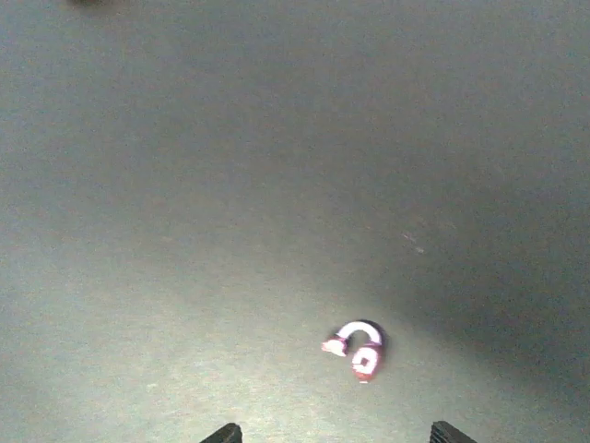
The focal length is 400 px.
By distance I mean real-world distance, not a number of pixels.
A straight line from the point at (49, 197) to the point at (581, 127) would be 31.0cm long.
The estimated distance from the point at (514, 184) to the point at (277, 199) is 12.4cm.
The camera sees the point at (277, 199) at a depth of 22.3cm.
The range from the camera to the point at (49, 197) is 26.4cm.
From the point at (568, 113) to the point at (401, 78) it is 8.7cm.
